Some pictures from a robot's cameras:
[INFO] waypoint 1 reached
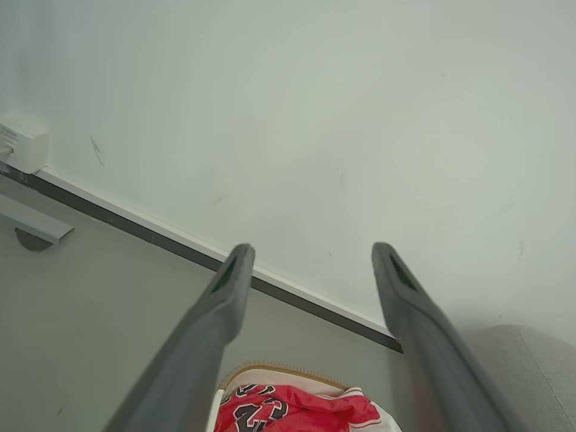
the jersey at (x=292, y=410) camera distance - 0.449 m
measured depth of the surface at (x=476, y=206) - 0.573 m
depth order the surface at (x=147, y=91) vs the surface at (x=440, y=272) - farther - The surface at (x=440, y=272)
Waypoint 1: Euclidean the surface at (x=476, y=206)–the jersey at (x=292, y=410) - 0.518 m
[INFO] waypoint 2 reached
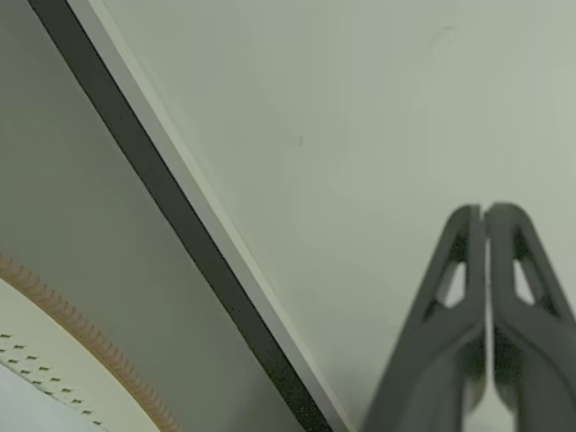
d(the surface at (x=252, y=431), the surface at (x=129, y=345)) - 0.228 m
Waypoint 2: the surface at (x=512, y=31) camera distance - 0.523 m
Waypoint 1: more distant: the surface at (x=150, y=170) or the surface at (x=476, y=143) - The surface at (x=150, y=170)
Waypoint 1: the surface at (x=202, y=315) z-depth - 0.077 m
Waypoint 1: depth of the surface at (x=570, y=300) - 0.653 m
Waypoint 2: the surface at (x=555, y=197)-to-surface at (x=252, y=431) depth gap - 0.249 m
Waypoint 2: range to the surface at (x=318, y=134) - 0.657 m
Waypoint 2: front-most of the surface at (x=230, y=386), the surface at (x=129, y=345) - The surface at (x=129, y=345)
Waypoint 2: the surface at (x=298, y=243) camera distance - 0.752 m
